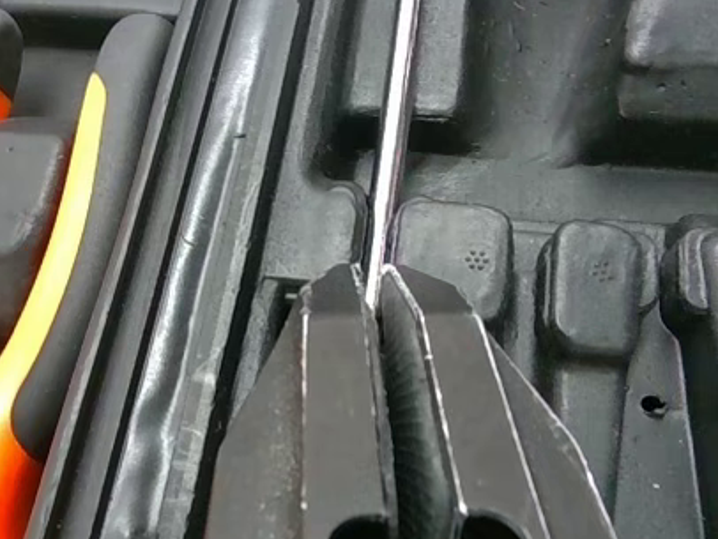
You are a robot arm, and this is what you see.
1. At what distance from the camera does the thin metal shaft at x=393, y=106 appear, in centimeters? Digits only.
12.0
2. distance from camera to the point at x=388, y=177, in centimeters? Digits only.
11.6
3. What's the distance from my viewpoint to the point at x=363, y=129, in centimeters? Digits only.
12.5
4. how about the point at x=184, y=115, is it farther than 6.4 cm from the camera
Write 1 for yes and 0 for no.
1
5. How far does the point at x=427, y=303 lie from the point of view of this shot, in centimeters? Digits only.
8.5
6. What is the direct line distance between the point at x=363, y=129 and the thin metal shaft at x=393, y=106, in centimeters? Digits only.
0.8
